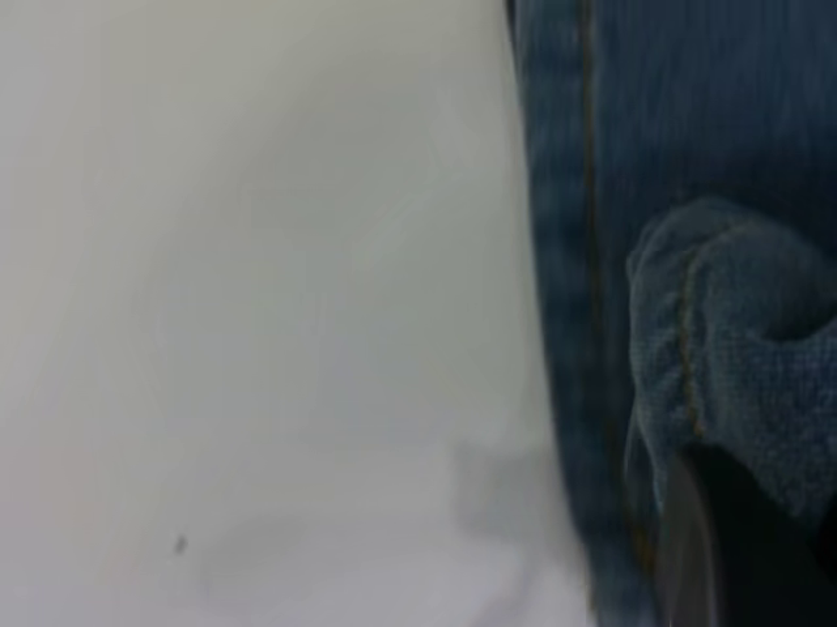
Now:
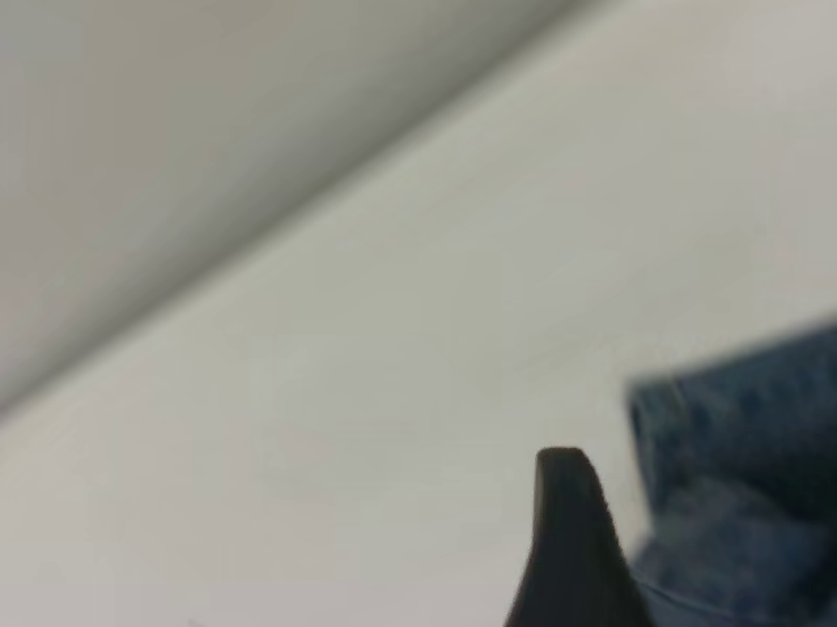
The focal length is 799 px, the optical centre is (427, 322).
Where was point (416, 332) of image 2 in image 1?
out of view
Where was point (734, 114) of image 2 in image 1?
out of view
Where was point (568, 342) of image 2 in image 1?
out of view
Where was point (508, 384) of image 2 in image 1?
out of view
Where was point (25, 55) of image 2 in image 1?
out of view
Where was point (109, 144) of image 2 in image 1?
out of view
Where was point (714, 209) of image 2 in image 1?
out of view
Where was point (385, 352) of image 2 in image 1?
out of view
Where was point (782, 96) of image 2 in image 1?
out of view
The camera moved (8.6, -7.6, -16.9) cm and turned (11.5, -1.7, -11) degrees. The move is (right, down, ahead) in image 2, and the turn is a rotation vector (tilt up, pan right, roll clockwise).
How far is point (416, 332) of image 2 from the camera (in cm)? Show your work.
Same point in image 1: out of view, so can't triangulate
Estimated depth ≈ 42.3 cm
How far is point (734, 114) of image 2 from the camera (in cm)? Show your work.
Same point in image 1: out of view, so can't triangulate
Estimated depth ≈ 40.2 cm
